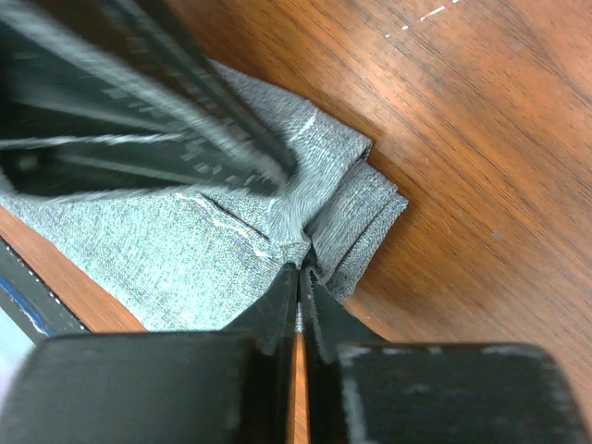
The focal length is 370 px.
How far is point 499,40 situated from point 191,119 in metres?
0.08

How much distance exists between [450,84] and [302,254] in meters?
0.07

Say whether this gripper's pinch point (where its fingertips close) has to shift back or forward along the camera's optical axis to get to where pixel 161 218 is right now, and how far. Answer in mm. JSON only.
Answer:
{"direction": "forward", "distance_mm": 31}

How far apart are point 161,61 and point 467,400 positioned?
88mm

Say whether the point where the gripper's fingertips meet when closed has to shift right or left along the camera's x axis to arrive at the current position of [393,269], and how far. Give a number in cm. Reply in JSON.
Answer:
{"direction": "right", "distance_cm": 3.6}

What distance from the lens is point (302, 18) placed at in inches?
4.57

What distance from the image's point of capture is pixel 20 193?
9.9cm

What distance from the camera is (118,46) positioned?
0.07 meters

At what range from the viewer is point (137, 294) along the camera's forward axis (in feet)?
0.69

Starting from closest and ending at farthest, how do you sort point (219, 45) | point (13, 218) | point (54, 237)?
1. point (219, 45)
2. point (54, 237)
3. point (13, 218)

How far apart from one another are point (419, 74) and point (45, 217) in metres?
0.23

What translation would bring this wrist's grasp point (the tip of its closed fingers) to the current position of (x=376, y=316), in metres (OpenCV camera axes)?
(0.032, 0.020, 0.004)

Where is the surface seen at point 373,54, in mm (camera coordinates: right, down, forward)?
(21, -53, 111)

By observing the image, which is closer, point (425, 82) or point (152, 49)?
point (152, 49)

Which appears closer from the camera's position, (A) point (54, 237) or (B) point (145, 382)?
(B) point (145, 382)

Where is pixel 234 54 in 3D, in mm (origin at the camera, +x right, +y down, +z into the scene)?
(-25, -64, 133)

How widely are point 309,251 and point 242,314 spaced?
0.05 meters

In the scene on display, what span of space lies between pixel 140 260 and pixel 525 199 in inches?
7.32

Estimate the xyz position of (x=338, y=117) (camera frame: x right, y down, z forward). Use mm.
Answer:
(12, -38, 124)

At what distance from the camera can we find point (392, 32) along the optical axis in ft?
0.35

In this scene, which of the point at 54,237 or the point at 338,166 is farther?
the point at 54,237

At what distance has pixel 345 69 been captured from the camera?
11.7 cm

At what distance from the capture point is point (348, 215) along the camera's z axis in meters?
0.12

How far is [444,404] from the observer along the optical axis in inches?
1.18

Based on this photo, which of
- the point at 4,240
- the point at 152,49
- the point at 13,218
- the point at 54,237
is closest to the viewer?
the point at 152,49

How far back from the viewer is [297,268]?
0.14 meters

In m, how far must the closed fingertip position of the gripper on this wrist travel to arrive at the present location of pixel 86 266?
0.15
